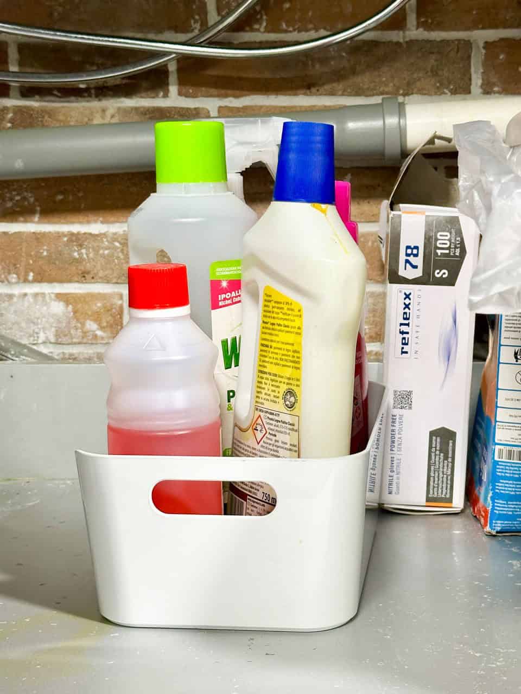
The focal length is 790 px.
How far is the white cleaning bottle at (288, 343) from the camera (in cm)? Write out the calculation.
Opposite edges: (290, 121), (268, 514)
Physical span ≈ 26.5 cm
Apparent span = √((290 - 268)² + (514 - 121)²) = 394 px
Distance from the camera = focal length × physical span / apparent span = 790 × 26.5 / 394 = 53.1 cm
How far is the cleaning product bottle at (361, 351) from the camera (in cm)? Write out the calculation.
Opposite edges: (345, 181), (361, 451)
Physical span ≈ 21.9 cm
Apparent span = √((361 - 345)² + (451 - 181)²) = 270 px
Distance from the camera = focal length × physical span / apparent span = 790 × 21.9 / 270 = 64.1 cm
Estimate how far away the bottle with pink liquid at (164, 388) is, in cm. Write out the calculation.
Opposite edges: (159, 264), (165, 513)
Physical span ≈ 17.0 cm
Apparent span = √((165 - 159)² + (513 - 264)²) = 249 px
Distance from the camera = focal length × physical span / apparent span = 790 × 17.0 / 249 = 53.9 cm
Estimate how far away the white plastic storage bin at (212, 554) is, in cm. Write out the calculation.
Opposite edges: (83, 510), (375, 510)
Physical span ≈ 19.6 cm
Apparent span = 375 - 83 = 292 px
Distance from the camera = focal length × physical span / apparent span = 790 × 19.6 / 292 = 53.0 cm
